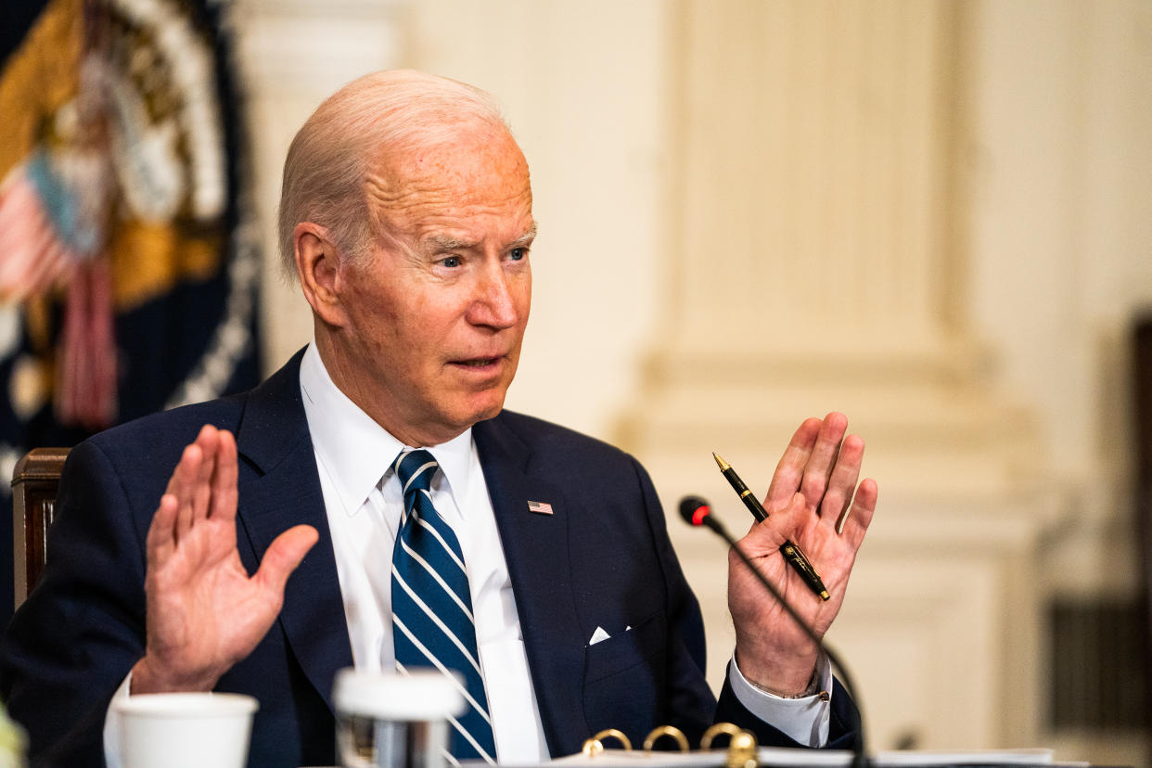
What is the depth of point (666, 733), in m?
5.691
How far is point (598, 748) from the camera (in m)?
5.674
